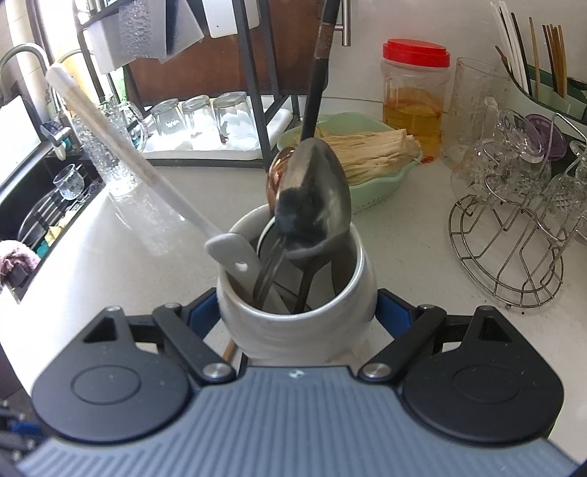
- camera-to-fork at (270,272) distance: 4 inches.
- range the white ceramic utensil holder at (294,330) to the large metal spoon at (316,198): 2 inches.
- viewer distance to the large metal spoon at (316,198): 4 inches.
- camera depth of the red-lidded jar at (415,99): 12 inches.
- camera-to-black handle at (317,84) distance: 4 inches.
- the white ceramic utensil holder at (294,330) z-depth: 4 inches.
